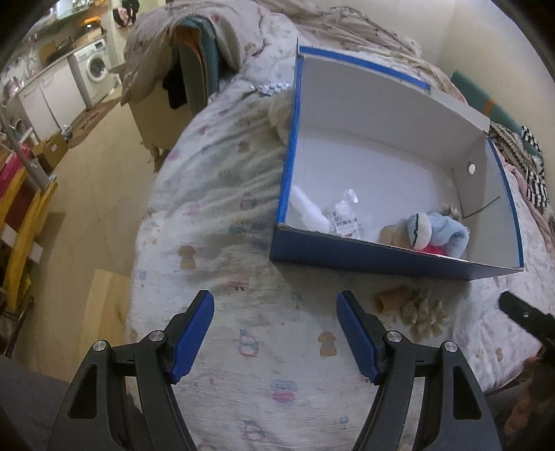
depth to the floor @ [101, 194] - 33.4 in
pixel [210, 278] depth from viewpoint - 8.5 in
depth reading for pixel [239, 228] - 9.6 in
closer: pixel [372, 210] or pixel [341, 309] - Pixel [341, 309]
depth of pixel [167, 349] - 2.6 in
pixel [332, 251]/pixel [217, 189] closer to camera - Pixel [332, 251]
spatial distance pixel [210, 278] to the floor @ [101, 194] - 43.4 in
